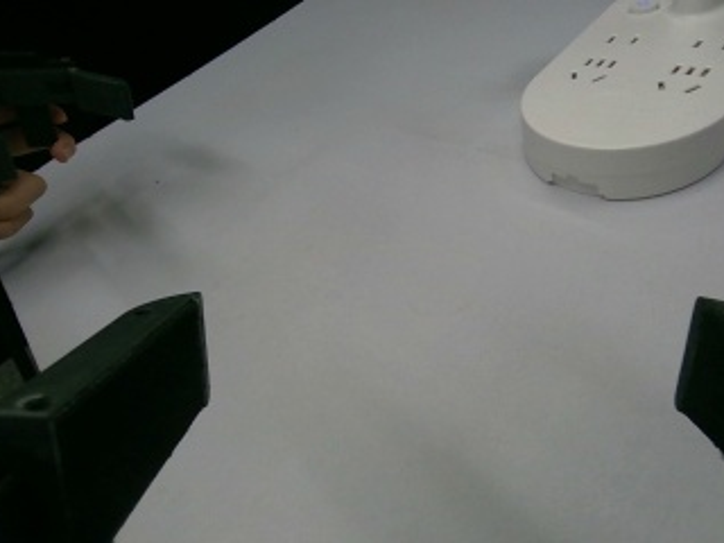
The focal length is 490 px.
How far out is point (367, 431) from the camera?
190 mm

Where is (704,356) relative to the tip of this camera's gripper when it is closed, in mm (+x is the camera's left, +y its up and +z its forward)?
(-44, -8, -30)

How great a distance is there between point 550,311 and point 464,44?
10.67 inches

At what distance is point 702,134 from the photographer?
0.194 m

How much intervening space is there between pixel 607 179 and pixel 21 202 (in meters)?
0.359

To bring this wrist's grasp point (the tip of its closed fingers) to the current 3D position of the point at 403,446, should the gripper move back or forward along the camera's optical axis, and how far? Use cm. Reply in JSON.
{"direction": "forward", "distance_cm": 6.8}

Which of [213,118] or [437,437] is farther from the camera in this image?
[213,118]

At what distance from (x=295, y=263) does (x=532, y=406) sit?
150mm

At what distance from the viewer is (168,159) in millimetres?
428

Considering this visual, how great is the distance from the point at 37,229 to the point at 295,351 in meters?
0.312

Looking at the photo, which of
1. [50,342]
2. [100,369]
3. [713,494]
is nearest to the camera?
[100,369]

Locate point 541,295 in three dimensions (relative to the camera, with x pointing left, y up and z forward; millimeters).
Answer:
(-75, -10, 202)

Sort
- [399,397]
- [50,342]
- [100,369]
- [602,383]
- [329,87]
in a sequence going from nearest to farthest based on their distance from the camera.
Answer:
[100,369], [602,383], [399,397], [50,342], [329,87]

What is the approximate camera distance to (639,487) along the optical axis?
0.143m

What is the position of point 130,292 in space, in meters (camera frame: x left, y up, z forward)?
(0.142, -0.013, 0.312)

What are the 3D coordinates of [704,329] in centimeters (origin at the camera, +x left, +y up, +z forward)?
(-6.0, -1.0, 8.1)

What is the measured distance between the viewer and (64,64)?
0.333m

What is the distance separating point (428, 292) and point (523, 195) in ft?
0.240

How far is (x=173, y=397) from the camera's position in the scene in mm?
80

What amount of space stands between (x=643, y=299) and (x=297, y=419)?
146 millimetres

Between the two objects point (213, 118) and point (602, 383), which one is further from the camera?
point (213, 118)

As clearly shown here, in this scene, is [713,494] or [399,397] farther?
[399,397]

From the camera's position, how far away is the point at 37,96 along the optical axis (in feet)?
1.053

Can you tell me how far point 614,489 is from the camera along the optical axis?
0.146m

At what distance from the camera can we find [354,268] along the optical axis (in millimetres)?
254

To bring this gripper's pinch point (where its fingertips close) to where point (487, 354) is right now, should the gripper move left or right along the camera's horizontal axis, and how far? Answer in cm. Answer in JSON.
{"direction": "right", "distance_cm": 3.5}

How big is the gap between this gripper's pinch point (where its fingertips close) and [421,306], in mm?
111
